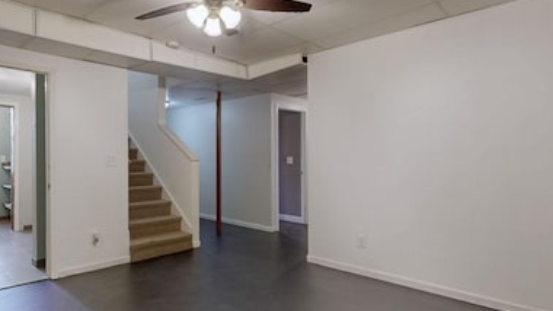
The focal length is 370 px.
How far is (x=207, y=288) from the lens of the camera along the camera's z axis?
3299 mm

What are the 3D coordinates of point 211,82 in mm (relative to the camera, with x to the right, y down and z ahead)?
(-909, -1003, 4983)

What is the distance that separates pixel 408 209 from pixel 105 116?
3.23m

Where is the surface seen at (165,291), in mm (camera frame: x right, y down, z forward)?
(-1007, 1218, 3201)

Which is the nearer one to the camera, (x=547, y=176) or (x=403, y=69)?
(x=547, y=176)

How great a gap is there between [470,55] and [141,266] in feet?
12.3

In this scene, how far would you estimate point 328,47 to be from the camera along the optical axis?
13.0 ft

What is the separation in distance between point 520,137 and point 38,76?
470 cm

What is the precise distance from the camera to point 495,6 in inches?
119

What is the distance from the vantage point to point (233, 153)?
254 inches

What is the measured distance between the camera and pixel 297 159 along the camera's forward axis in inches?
267

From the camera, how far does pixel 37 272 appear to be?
357 cm

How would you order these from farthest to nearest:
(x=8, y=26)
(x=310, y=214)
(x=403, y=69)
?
(x=310, y=214)
(x=403, y=69)
(x=8, y=26)

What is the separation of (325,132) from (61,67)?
2.81 meters

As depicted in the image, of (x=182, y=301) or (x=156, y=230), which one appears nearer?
(x=182, y=301)

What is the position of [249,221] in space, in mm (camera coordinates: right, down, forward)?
(-482, 1119, 6163)

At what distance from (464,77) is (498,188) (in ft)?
3.03

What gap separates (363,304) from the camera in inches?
120

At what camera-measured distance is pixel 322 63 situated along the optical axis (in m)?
4.10

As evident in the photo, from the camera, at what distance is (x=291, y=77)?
4.85m

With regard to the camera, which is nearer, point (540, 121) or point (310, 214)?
point (540, 121)

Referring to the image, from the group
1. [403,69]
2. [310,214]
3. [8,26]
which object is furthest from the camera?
[310,214]

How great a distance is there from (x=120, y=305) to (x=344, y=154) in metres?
2.55
